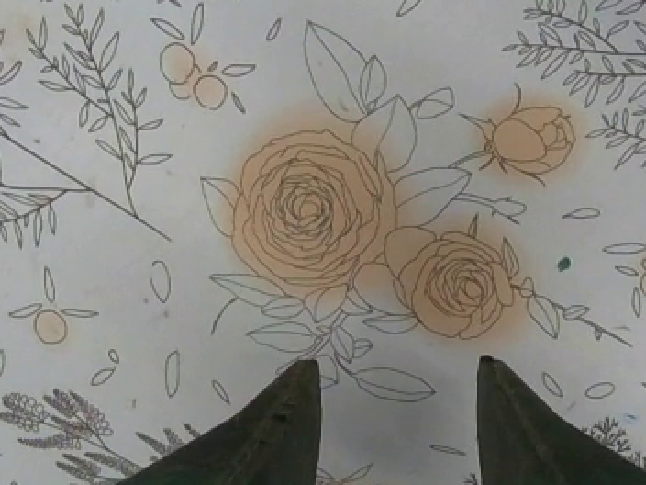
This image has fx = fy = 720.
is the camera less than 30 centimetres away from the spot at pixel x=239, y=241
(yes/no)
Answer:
yes
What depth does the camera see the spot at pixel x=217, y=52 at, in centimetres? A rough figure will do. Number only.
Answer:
18
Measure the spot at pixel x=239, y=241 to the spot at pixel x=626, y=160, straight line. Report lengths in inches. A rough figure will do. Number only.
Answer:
4
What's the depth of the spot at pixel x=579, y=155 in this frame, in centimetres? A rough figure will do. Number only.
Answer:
17
